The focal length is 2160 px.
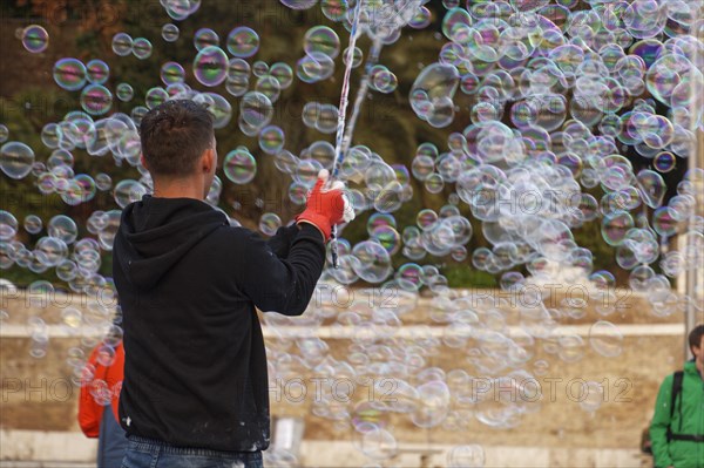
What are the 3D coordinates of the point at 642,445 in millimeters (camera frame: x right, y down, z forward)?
(1977, 1438, 14680)

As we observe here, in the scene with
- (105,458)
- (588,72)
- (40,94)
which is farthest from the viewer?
(40,94)

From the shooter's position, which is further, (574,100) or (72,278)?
(72,278)

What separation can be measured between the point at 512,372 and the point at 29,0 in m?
8.97

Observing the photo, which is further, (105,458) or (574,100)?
(574,100)

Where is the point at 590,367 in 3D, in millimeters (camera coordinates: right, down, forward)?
(1836, 1028, 16578)

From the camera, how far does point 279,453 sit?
14531 millimetres

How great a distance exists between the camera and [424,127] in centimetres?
2087

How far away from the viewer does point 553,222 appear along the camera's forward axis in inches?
568

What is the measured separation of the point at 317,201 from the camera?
4.97 meters

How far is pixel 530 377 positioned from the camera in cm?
1653

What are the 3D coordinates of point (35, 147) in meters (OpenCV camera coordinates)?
(-2.91, -0.80, 19.83)

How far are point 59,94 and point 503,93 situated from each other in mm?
8122

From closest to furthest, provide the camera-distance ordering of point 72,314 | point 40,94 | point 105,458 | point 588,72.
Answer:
point 105,458
point 588,72
point 72,314
point 40,94

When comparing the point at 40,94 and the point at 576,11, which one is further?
the point at 40,94

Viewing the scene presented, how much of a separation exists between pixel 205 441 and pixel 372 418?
39.6 feet

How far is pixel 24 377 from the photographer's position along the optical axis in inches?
659

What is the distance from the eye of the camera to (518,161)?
13.3 m

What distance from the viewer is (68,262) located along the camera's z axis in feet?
57.0

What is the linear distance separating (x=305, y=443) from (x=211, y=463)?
1193 centimetres

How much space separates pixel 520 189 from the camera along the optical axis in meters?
13.8

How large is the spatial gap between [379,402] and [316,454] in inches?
24.5

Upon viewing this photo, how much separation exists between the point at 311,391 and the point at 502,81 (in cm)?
403
